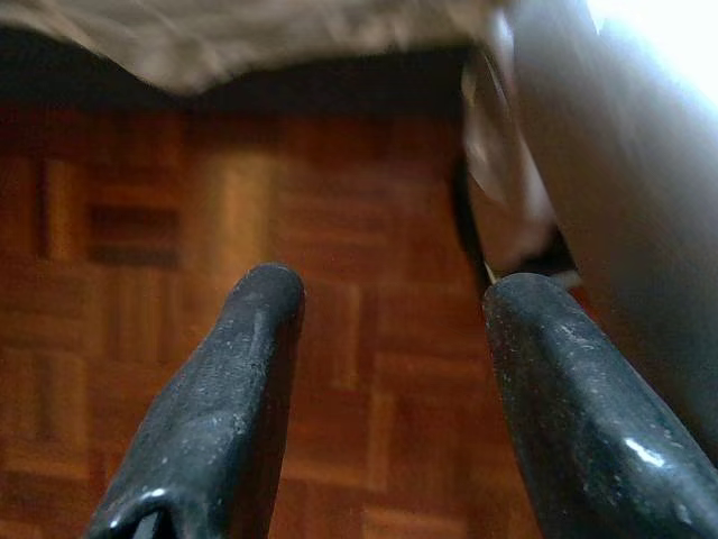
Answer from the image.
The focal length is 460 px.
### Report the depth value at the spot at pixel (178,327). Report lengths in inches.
23.3

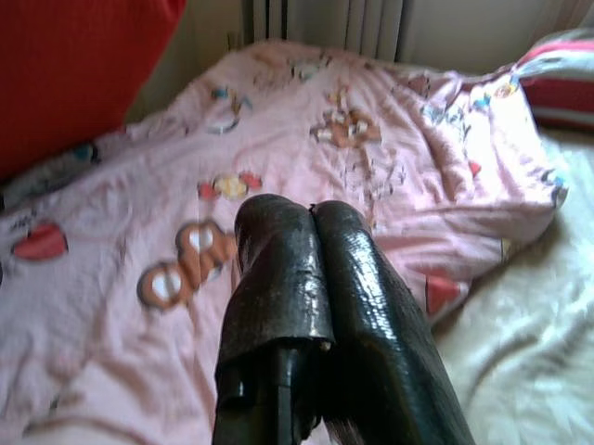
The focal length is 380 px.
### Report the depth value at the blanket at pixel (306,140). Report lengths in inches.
31.7

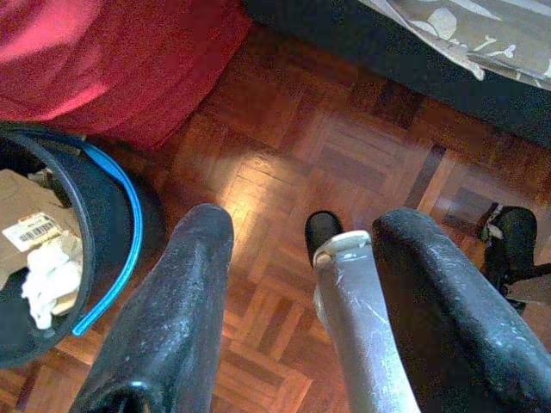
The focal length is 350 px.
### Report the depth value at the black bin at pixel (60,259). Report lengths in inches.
18.0

